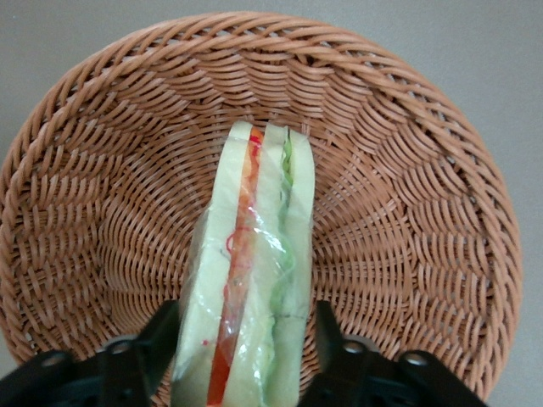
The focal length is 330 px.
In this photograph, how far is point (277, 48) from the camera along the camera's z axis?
153 millimetres

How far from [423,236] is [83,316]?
0.231 metres

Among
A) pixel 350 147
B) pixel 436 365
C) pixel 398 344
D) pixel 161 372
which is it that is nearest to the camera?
pixel 436 365

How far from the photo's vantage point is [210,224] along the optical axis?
0.475 feet

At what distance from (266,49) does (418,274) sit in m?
0.161

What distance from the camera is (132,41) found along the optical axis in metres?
0.154

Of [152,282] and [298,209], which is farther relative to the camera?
[152,282]

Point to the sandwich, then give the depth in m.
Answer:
[254, 271], 0.134 m

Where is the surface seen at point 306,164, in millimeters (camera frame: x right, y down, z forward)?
(18, -24, 180)

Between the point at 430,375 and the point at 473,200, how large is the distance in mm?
102

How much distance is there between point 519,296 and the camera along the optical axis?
16.6cm

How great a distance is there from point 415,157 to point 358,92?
0.151 ft

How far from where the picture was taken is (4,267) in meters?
0.192

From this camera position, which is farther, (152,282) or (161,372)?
(152,282)

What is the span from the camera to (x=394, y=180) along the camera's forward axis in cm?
19.7

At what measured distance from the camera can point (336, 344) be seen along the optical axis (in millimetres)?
116

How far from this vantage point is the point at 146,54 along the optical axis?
0.157 m

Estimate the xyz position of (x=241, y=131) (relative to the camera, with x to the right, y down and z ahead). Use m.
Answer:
(-0.018, -0.043, 0.183)
